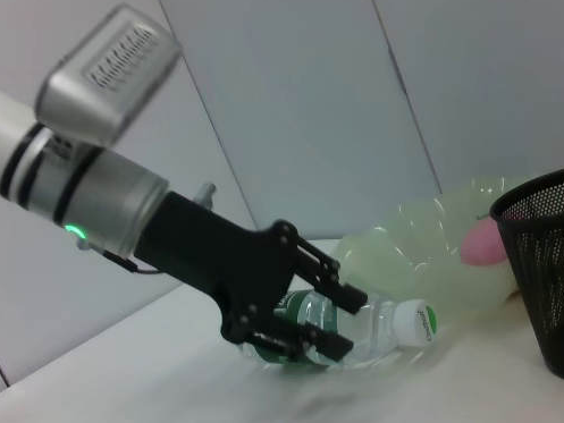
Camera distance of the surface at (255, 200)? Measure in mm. about 1007 mm
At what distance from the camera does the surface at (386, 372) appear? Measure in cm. about 49.6 cm
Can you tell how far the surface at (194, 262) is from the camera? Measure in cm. about 40.0 cm
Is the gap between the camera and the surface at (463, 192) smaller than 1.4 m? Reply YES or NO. YES
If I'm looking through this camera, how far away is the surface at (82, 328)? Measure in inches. about 35.1 in
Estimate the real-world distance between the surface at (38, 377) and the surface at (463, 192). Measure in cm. about 54.2 cm
